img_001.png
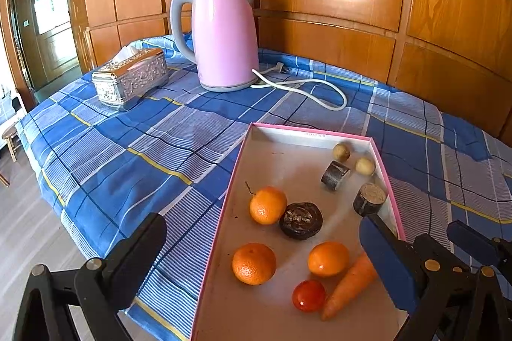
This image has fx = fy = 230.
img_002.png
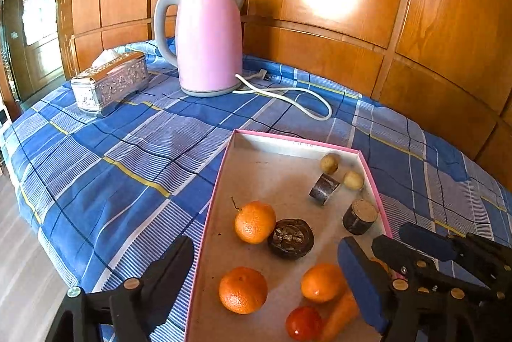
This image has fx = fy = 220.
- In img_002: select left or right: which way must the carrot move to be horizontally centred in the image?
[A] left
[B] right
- [A]
